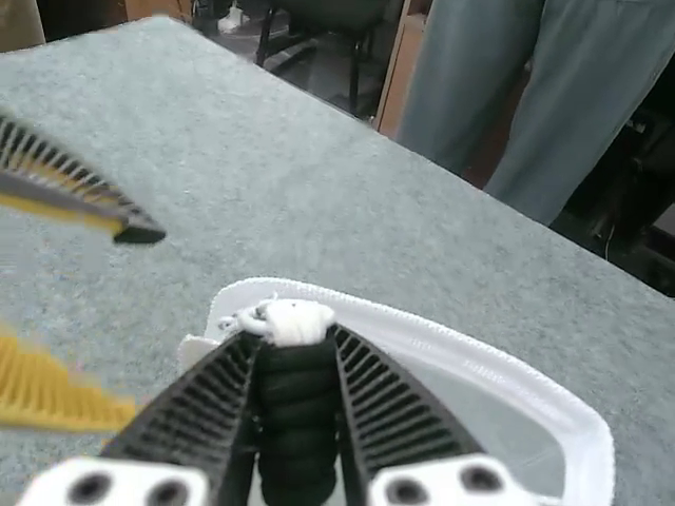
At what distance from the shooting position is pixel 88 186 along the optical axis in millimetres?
159

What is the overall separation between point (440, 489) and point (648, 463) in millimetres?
379

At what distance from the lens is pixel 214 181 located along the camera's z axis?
48.5 cm

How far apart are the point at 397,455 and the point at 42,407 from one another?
102 millimetres

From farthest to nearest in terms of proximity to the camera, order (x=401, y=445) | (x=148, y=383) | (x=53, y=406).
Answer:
(x=148, y=383) → (x=53, y=406) → (x=401, y=445)

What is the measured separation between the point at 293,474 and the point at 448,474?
1.79 inches

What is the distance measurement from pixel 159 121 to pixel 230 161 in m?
0.102

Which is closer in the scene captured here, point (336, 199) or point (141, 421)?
point (141, 421)

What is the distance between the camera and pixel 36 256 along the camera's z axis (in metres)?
0.394

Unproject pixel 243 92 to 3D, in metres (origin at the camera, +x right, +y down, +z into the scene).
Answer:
(-0.110, -0.193, 0.600)

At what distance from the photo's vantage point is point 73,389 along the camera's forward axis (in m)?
0.140

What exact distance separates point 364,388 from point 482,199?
46.6 centimetres

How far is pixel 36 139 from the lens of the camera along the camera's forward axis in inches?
5.90

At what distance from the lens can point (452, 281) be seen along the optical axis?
444mm

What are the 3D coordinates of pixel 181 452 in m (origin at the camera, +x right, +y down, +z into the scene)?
(-0.025, 0.035, 0.082)

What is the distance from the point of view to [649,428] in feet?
1.227

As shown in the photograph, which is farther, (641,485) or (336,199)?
(336,199)

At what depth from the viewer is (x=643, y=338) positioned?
1.411 ft

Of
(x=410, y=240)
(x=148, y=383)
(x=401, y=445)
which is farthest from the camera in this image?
(x=410, y=240)

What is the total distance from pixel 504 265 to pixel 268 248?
0.229 m

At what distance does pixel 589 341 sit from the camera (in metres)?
0.421

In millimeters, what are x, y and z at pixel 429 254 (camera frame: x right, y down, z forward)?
(95, 8, 462)

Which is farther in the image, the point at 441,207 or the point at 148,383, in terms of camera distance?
the point at 441,207
